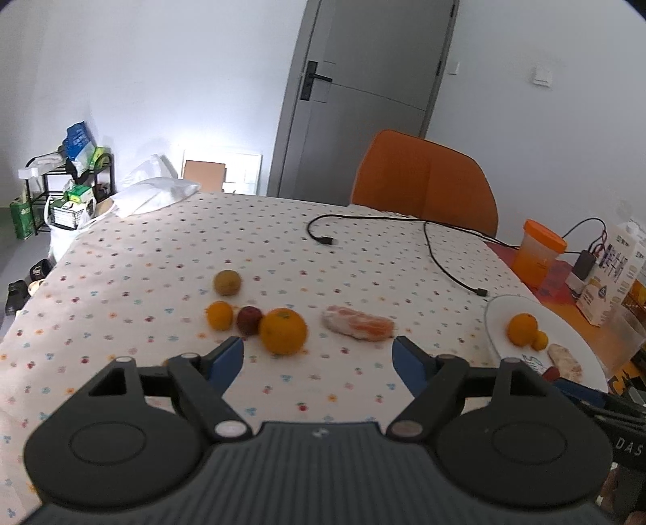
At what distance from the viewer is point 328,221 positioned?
0.504 m

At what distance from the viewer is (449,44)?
52.63 inches

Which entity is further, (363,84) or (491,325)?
(363,84)

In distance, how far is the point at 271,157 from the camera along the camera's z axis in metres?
1.642

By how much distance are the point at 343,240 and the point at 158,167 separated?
1373 mm

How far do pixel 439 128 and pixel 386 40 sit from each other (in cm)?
61.8

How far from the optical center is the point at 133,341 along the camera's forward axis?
0.214 meters

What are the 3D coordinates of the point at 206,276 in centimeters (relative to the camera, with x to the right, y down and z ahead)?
(-12.3, 0.7, 31.0)

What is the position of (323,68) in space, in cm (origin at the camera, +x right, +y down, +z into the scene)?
(1.6, -111.3, 138.8)

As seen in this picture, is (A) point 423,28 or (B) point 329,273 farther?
(A) point 423,28

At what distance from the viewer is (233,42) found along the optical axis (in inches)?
48.21

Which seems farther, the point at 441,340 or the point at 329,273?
the point at 329,273

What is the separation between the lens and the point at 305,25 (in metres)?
1.226

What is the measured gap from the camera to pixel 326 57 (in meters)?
1.356

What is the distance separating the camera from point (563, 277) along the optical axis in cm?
59.7

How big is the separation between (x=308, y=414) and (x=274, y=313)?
0.279 feet

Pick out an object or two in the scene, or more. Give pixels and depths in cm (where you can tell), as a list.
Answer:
- orange chair [424,181]: 81.1 cm
- black cable [433,254]
- dark red fruit [249,320]: 24.9 cm
- orange-lidded cup [540,250]: 45.9 cm
- milk carton [613,275]
- brown kiwi [227,281]: 28.4 cm

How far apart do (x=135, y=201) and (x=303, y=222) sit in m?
0.265
